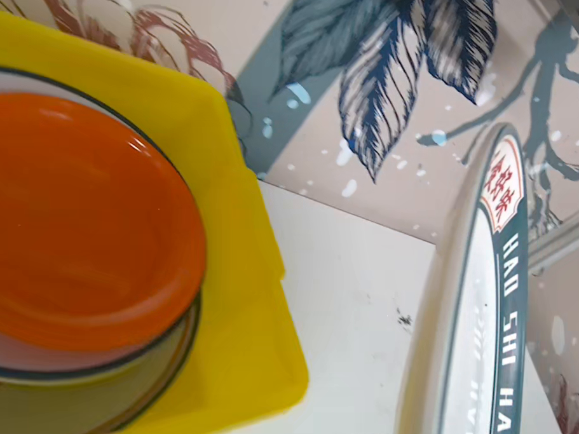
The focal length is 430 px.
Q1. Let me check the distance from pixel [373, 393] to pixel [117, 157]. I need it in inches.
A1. approx. 12.1 inches

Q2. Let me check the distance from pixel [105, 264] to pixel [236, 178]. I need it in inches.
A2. approx. 3.9 inches

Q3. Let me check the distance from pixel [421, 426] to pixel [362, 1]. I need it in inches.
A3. approx. 15.0 inches

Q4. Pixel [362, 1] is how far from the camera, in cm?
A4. approx. 38.2 centimeters

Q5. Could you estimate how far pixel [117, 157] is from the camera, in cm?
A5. approx. 32.1 centimeters

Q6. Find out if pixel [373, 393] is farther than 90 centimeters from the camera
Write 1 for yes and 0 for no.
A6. 0

